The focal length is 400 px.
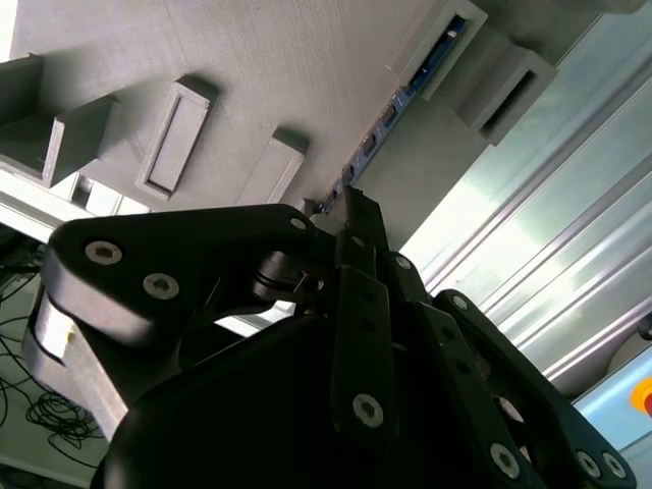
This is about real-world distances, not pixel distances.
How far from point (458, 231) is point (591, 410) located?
0.482 feet

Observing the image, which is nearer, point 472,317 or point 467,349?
point 467,349

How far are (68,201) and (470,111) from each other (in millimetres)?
216

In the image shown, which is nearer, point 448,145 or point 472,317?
point 472,317

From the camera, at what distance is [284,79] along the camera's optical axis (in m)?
0.178

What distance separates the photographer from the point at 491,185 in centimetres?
20.7

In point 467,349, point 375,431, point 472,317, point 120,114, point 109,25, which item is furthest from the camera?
point 120,114

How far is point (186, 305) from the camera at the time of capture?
73 mm

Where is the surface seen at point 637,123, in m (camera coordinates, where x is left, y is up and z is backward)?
(-0.147, 0.056, -0.188)

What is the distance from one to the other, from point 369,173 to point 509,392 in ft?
0.416

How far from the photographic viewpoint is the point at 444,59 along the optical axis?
0.149 metres

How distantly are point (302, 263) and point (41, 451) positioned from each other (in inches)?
84.78

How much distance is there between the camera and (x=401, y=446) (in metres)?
0.067

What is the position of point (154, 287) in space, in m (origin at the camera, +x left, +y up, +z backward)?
(0.031, -0.008, -0.072)

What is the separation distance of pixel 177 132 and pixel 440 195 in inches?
5.17

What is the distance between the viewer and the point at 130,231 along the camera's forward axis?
8.2cm

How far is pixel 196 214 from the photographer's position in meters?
0.097

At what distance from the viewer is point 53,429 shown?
1593mm

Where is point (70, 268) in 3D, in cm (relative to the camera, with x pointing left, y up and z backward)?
(4.3, -0.4, -6.8)

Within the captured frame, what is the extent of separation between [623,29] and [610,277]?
0.444 ft

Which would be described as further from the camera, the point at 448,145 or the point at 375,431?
the point at 448,145

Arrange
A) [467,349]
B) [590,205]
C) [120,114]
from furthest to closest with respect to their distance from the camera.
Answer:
[590,205], [120,114], [467,349]

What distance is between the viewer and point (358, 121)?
0.187m
